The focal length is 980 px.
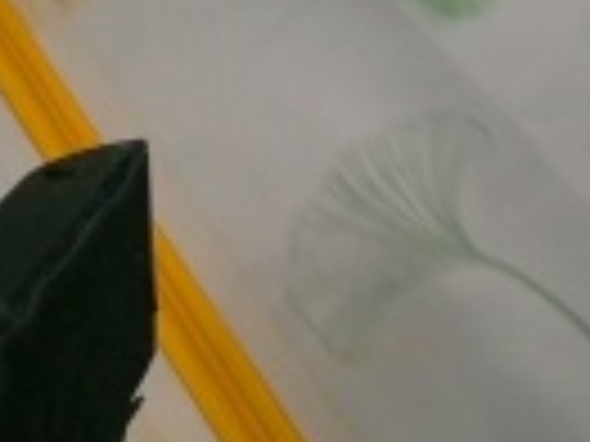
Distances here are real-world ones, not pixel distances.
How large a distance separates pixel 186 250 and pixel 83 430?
118 millimetres

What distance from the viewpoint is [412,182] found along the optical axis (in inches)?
7.75

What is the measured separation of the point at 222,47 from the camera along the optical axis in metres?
0.214

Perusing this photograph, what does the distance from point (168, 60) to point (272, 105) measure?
0.026m

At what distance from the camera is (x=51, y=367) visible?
2.93 inches

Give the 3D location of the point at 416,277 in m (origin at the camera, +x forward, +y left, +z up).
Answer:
(0.189, -0.024, -0.011)

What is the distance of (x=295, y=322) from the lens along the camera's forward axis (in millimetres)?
189

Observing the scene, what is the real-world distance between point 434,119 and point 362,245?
32 millimetres

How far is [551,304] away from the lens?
7.27 inches

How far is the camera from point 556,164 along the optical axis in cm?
19.6

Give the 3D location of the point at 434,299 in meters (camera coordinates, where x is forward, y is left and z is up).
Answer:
(0.187, -0.027, -0.015)

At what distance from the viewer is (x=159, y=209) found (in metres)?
0.201

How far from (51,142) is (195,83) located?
0.032 meters

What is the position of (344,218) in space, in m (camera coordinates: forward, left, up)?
(0.196, -0.010, 0.001)

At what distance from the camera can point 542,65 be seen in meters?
0.205

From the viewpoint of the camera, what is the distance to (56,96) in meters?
0.214

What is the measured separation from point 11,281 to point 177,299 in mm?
122
